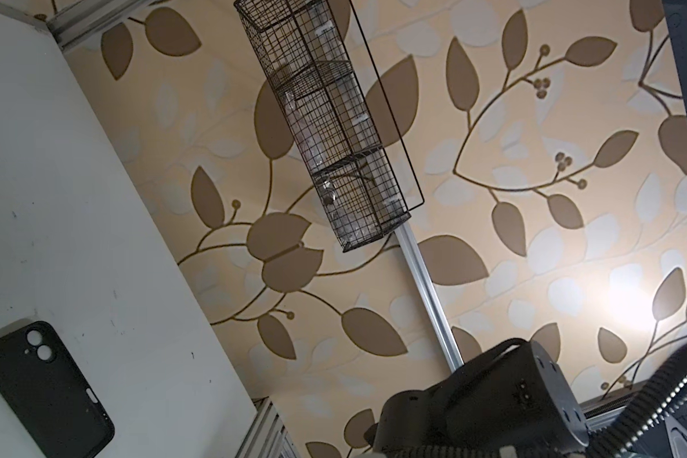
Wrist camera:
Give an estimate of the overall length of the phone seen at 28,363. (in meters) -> Roughly 0.151 m at its longest.
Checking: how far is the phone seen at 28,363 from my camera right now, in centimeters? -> That's 40.2 cm.
